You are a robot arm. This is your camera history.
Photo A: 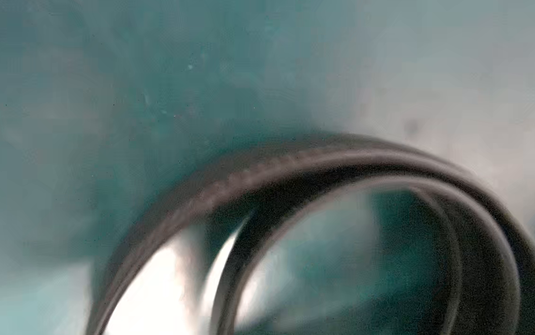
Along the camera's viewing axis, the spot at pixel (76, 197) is 10.4 centimetres out.
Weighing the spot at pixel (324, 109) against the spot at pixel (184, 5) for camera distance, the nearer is the spot at pixel (184, 5).
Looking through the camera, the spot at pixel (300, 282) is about 14.5 centimetres away.
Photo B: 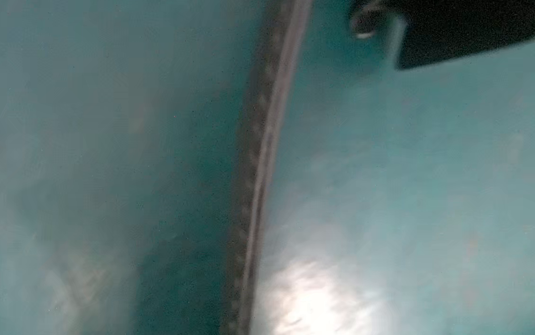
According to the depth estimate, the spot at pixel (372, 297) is 10.0 centimetres from the camera.
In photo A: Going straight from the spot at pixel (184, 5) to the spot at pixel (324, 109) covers 6.3 centimetres.
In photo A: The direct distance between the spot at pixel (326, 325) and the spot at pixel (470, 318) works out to 6.7 centimetres.
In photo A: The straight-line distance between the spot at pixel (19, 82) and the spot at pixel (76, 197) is 3.9 centimetres.
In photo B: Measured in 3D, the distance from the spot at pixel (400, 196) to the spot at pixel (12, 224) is 10.8 centimetres.
